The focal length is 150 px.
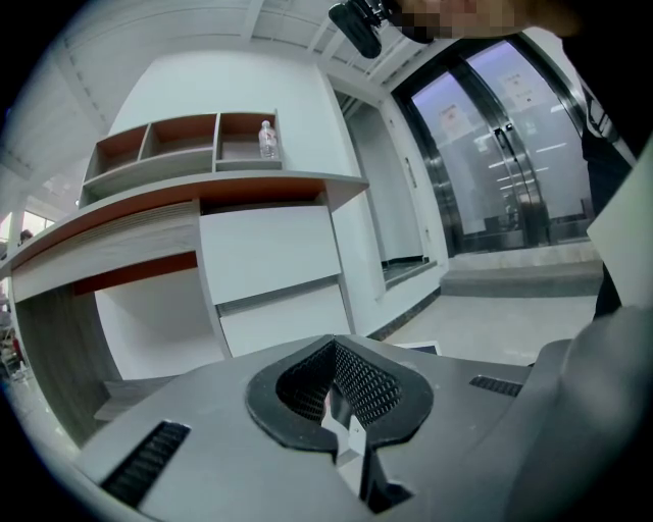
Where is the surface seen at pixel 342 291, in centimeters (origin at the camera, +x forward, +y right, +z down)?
(27.4, 2.1, 5.5)

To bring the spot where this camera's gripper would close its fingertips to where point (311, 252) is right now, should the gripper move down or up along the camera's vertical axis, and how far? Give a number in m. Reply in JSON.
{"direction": "up", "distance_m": 0.066}

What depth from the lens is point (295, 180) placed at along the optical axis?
21.2cm

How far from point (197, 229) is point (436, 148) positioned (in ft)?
7.228

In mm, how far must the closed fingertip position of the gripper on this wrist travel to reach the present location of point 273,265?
140

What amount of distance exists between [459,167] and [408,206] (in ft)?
2.415

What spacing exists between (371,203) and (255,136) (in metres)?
1.780

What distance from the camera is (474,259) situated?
47.37 inches

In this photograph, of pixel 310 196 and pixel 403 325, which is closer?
pixel 310 196

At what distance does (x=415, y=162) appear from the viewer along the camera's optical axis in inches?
51.62

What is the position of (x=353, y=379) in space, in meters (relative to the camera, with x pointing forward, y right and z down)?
(0.081, 0.014, 0.074)

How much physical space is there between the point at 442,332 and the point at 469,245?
117.8cm

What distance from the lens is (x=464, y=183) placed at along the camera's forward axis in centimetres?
123.0

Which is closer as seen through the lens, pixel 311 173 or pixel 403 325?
pixel 311 173

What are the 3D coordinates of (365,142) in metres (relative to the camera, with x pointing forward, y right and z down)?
(1.894, 0.511, -1.717)

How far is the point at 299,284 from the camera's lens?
24.6 cm

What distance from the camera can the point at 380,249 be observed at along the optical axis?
2145 mm

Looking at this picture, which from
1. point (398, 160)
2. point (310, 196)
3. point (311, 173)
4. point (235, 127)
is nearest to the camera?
point (311, 173)

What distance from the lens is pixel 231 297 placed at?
7.06 inches

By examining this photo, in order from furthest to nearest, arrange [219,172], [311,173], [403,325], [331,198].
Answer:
[403,325]
[331,198]
[311,173]
[219,172]

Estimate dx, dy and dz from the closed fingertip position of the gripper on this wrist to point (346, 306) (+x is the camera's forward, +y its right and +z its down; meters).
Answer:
(0.165, 0.021, 0.031)

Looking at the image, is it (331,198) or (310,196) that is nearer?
(310,196)

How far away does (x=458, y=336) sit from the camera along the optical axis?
66.4 centimetres

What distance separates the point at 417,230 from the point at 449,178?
0.703 metres

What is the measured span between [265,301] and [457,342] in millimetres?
955

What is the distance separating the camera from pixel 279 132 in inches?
20.59

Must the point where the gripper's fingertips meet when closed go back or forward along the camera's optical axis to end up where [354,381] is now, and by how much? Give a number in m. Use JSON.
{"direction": "back", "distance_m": 0.030}
